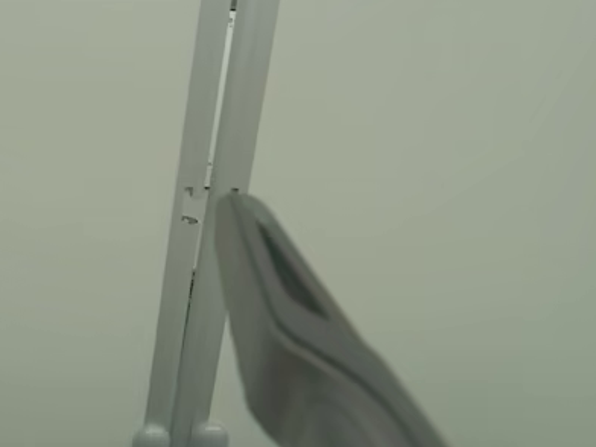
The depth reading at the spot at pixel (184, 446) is 81.0 cm.
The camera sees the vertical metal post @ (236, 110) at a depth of 72.1 cm.
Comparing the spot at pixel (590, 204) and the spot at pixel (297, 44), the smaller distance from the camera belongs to the spot at pixel (297, 44).
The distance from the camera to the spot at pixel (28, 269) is 66.5 cm.
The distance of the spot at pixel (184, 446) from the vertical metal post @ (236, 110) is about 36.1 cm.
